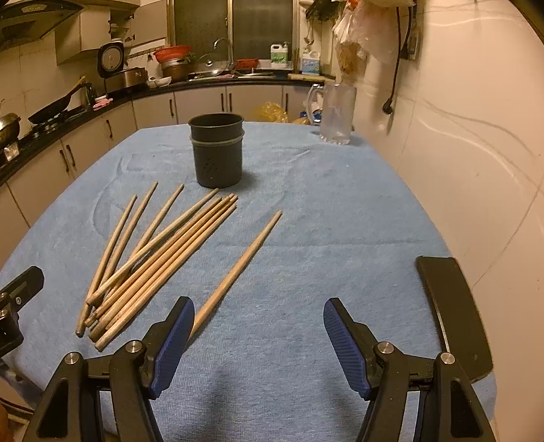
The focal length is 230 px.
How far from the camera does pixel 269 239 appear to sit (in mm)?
262

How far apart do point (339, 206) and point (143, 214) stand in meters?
0.28

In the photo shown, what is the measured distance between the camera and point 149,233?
253 mm

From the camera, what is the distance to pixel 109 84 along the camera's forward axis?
3.853 ft

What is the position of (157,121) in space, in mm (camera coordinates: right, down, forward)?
(-824, -747, 1437)

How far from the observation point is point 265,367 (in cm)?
15.0

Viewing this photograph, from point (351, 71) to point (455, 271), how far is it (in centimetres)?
106.8

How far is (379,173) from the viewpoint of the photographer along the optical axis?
16.69 inches

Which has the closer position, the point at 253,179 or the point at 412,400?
the point at 412,400

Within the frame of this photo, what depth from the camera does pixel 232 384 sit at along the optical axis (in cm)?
13.7

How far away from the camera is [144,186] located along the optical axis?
1.136 ft

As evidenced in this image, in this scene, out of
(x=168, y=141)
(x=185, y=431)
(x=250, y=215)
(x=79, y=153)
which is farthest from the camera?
(x=79, y=153)

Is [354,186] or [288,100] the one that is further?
[288,100]

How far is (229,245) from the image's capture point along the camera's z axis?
25.1cm

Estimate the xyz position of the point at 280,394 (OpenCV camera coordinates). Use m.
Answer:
(0.008, 0.125, 0.133)

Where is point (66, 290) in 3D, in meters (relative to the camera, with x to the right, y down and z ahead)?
(-0.235, 0.074, 0.177)

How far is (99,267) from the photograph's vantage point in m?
0.20

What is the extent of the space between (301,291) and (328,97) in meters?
0.46

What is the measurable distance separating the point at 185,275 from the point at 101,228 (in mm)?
166

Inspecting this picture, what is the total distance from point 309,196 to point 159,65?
2113 mm

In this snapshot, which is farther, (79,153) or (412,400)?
(79,153)

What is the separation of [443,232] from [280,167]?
394 millimetres

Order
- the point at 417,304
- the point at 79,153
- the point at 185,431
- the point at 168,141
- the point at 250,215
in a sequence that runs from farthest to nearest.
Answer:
the point at 79,153 → the point at 168,141 → the point at 250,215 → the point at 417,304 → the point at 185,431
